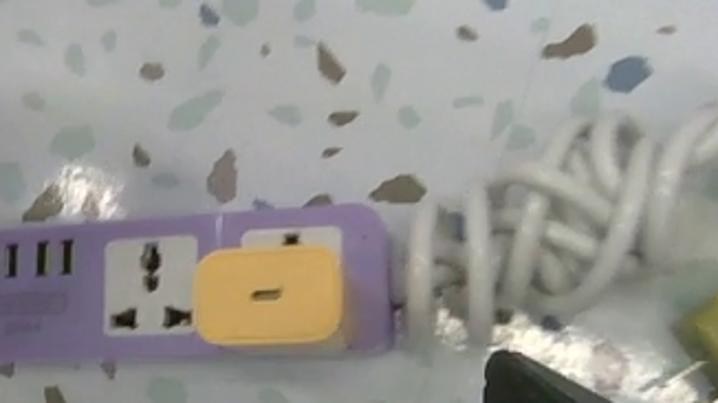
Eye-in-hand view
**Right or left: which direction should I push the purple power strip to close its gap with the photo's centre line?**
Right

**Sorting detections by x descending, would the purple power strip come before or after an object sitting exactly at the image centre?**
After

